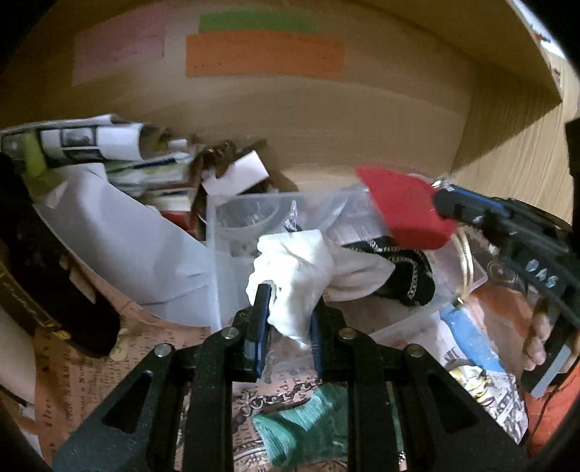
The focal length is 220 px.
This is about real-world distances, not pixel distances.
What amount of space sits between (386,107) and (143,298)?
41.4 cm

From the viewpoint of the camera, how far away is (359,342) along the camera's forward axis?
71mm

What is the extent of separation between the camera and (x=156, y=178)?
0.550 feet

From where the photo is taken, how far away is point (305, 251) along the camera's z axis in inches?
4.62

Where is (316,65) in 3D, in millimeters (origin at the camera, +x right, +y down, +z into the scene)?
(35, -226, 234)

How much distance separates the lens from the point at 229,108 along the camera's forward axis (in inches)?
9.83

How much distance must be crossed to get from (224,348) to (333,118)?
319mm

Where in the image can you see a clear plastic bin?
(231, 232)

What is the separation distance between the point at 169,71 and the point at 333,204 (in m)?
0.294

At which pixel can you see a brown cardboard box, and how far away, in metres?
(326,119), 0.292 metres

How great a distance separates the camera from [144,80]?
185 mm

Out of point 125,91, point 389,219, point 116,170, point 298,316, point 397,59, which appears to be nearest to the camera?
point 298,316

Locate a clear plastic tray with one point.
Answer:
(231, 261)

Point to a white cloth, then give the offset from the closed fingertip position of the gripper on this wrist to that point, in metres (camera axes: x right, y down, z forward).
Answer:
(293,269), offset (0.002, -0.019, -0.025)

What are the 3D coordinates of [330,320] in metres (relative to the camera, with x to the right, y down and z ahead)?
(0.017, 0.036, 0.088)

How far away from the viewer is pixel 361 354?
0.064 m

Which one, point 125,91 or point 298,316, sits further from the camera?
point 125,91

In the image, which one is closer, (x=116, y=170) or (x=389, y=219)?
(x=389, y=219)

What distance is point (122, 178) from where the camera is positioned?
15.1 cm

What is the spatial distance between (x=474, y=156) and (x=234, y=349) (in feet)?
1.736

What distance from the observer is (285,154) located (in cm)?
31.5
